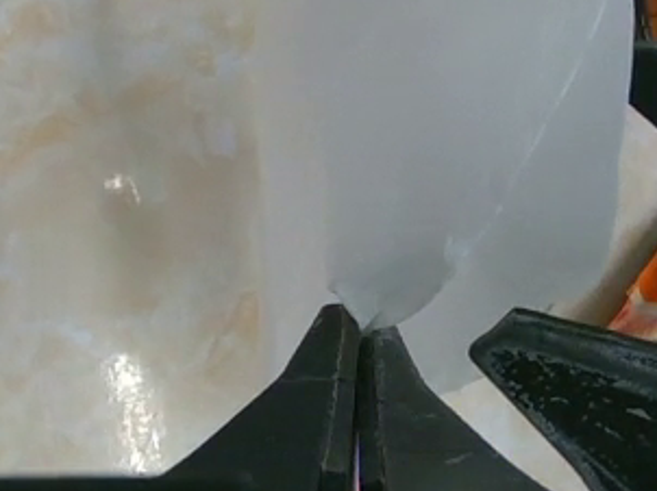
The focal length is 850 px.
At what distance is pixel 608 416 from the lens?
0.13 meters

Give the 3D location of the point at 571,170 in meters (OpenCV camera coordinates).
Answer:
(0.044, -0.014, 0.152)

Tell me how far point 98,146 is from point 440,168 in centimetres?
17.0

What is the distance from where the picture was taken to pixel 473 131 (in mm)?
147

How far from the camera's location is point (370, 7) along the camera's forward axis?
0.489 feet

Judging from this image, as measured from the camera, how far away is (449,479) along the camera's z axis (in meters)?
0.08

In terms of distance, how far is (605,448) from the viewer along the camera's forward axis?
0.14 metres

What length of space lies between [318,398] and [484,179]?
62 millimetres

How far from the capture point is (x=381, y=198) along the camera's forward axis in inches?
5.94

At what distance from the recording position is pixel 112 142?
28.8cm

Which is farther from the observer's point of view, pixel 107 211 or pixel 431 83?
pixel 107 211

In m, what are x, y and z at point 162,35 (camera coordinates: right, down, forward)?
(-0.058, -0.074, 0.297)

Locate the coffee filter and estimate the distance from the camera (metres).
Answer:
[438, 116], 0.147 metres

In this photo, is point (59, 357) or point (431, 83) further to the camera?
point (59, 357)

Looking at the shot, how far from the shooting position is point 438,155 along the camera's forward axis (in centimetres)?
14.8

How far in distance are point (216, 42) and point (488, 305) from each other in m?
0.19

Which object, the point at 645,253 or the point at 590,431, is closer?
the point at 590,431

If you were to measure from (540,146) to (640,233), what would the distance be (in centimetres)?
33.8
